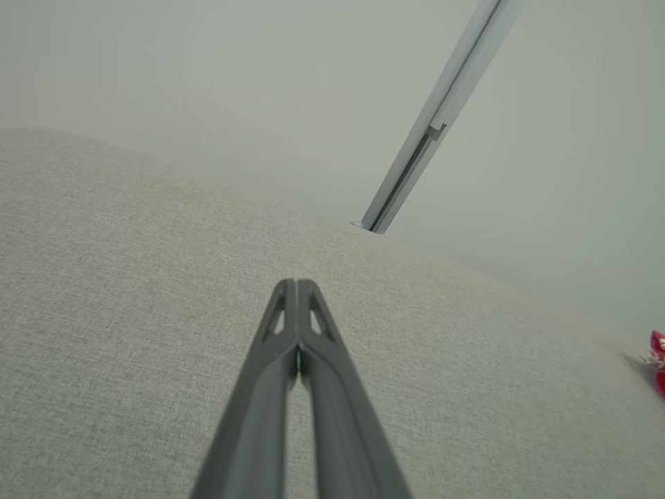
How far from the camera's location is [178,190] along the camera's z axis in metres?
0.36

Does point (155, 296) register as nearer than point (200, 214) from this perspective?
Yes

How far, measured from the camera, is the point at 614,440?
12.19 inches

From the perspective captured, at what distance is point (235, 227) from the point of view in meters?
0.34

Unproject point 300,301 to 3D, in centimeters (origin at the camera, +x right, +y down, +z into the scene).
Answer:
(-0.9, 1.5, 9.3)

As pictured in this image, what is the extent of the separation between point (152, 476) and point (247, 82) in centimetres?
67.8

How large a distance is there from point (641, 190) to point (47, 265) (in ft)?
3.45

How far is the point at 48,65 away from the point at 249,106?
408mm

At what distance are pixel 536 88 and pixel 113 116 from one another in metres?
0.84

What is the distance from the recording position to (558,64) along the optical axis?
0.65m

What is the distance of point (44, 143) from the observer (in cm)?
34.7

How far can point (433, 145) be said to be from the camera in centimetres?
72.5

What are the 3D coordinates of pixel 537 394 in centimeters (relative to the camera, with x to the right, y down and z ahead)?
(18.6, 13.2, 31.1)

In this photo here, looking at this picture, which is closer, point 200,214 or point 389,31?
point 200,214

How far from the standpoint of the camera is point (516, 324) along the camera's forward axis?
1.354ft

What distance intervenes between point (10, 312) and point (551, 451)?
0.39 meters

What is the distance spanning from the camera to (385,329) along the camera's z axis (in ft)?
0.97

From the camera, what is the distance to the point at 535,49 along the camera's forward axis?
2.086 ft

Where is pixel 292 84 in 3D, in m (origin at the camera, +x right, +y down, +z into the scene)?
(-0.078, -0.323, 0.666)

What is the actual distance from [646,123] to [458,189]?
1.239 ft

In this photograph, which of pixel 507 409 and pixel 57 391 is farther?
pixel 507 409

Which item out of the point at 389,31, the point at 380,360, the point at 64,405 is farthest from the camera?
the point at 389,31

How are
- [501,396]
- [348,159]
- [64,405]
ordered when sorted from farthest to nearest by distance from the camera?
[348,159]
[501,396]
[64,405]
